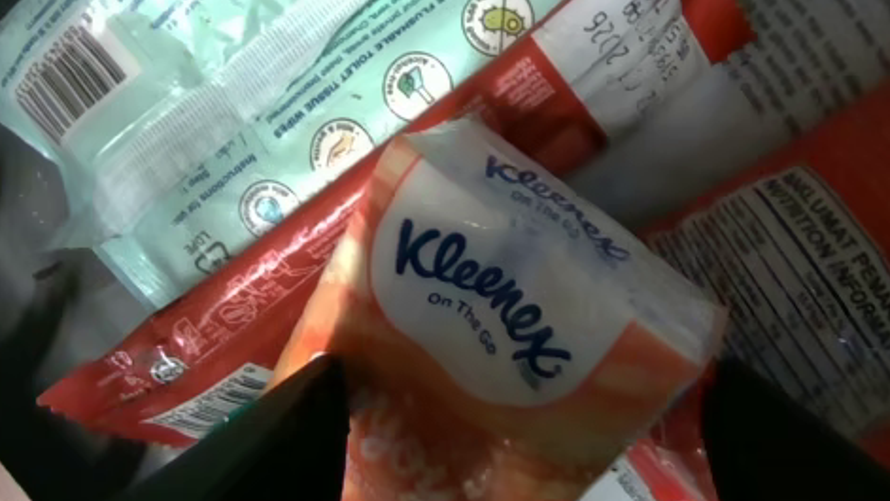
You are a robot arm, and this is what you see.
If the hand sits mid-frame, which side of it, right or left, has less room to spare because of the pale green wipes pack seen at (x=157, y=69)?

Left

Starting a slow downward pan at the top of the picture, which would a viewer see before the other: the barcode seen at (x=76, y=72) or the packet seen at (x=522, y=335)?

The barcode

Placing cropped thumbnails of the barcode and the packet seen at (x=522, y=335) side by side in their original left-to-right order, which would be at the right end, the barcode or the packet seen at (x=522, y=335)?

The packet

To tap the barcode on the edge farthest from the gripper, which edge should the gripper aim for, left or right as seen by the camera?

Left

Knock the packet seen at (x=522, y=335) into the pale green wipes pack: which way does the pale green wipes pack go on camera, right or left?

Left

